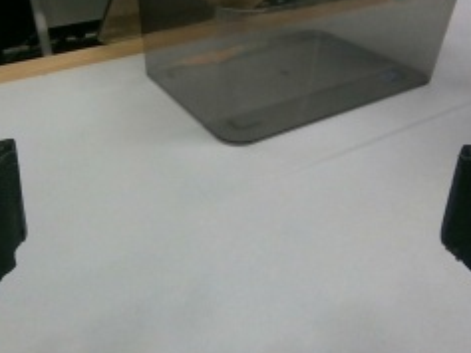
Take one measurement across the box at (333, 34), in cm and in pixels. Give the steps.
True size: about 25.7 cm
Endpoints: (146, 56), (448, 21)
Size in pixels = sqrt((448 - 146)^2 + (56 - 21)^2) = 304 px
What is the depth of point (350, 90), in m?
0.338
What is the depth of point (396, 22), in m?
0.325
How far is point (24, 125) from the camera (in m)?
0.345
